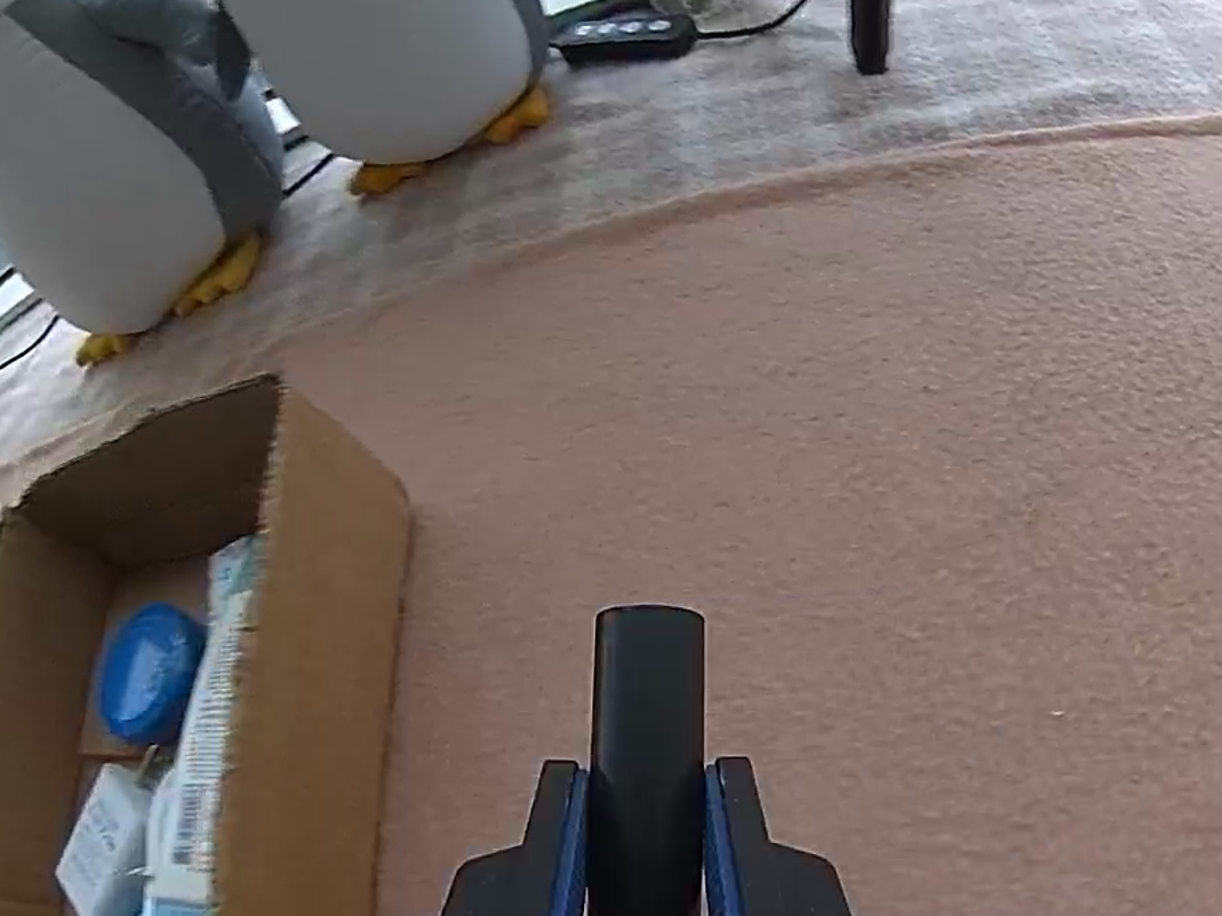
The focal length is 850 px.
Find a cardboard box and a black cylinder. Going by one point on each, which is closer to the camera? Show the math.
Cardboard box: pixel (115, 532), depth ≈ 27.7 cm
Black cylinder: pixel (650, 675), depth ≈ 11.5 cm
Compare the depths: 11.5 < 27.7
Closer: black cylinder
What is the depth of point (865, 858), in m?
0.169
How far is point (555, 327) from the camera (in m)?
0.270
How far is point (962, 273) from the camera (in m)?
0.222
